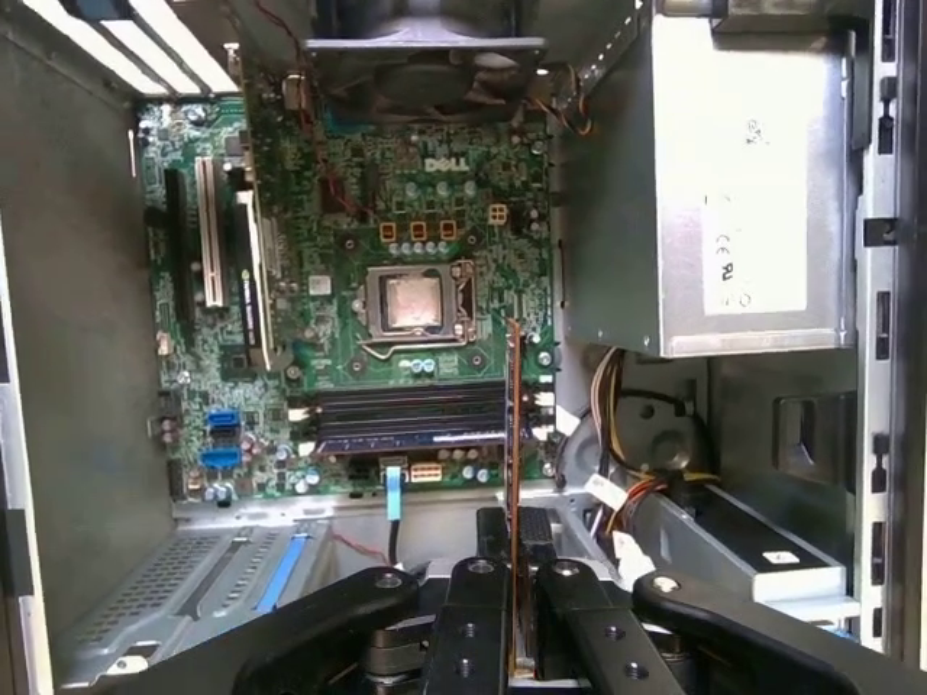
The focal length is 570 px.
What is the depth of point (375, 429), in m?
0.351
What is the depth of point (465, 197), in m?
0.353
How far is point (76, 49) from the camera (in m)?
0.271
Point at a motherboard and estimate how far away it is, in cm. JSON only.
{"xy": [345, 268], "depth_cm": 35.1}
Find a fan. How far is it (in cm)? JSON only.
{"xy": [407, 61], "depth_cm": 22.8}
